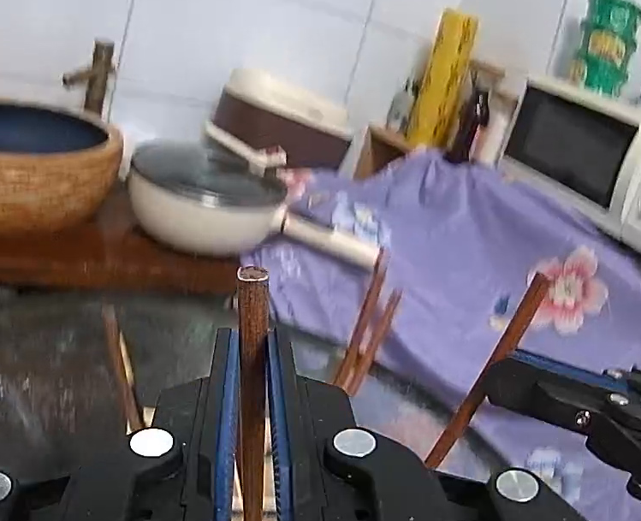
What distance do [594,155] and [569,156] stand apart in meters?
0.063

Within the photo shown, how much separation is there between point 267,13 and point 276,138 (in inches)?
14.02

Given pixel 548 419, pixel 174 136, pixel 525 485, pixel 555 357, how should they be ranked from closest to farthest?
pixel 525 485
pixel 548 419
pixel 555 357
pixel 174 136

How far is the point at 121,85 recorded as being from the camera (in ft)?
3.470

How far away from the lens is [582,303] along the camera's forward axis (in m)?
0.858

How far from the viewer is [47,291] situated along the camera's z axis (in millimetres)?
706

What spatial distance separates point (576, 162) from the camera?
99.6 cm

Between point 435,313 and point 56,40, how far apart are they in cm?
93.9

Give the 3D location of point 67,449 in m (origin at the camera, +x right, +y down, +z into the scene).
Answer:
(-0.236, 0.189, 0.440)

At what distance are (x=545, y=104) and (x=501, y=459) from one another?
30.84 inches

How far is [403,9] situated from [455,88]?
272 mm

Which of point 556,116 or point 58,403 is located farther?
point 556,116

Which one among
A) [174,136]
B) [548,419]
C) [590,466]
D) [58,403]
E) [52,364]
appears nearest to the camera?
[548,419]

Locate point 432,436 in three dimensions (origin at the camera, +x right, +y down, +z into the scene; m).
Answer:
(0.145, 0.223, 0.630)

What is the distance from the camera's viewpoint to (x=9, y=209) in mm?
671

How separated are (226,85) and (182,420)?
43.10 inches

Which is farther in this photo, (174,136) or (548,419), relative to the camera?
(174,136)

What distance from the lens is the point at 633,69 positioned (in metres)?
1.148

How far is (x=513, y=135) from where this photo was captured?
1132mm

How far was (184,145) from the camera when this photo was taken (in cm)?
96.9

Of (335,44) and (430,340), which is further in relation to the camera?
(335,44)

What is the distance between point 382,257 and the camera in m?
0.886

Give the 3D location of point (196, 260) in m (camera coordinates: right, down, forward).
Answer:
(-0.207, 0.001, 0.865)
